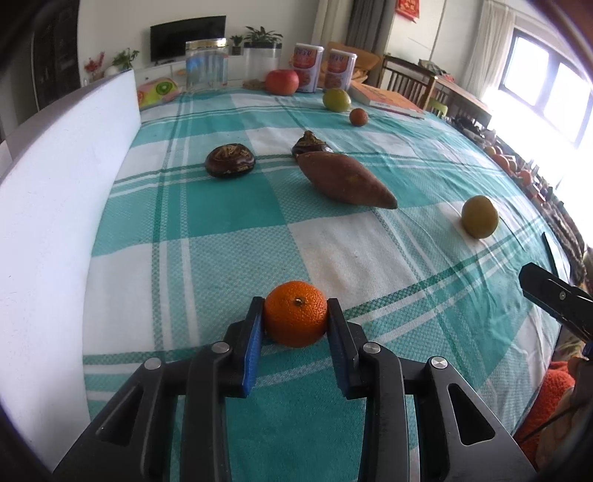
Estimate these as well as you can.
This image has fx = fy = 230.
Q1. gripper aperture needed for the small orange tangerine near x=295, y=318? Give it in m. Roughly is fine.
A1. Around 0.03m across.

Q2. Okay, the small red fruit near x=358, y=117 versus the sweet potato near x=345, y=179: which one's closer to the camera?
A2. It looks like the sweet potato is nearer.

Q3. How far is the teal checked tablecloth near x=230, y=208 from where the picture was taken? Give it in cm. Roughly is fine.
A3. About 17cm.

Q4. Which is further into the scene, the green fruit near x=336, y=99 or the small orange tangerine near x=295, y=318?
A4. The green fruit lies farther out.

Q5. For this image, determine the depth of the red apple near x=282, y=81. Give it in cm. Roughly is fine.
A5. The depth is 37cm.

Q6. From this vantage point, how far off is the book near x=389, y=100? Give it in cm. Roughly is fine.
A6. Its depth is about 46cm.

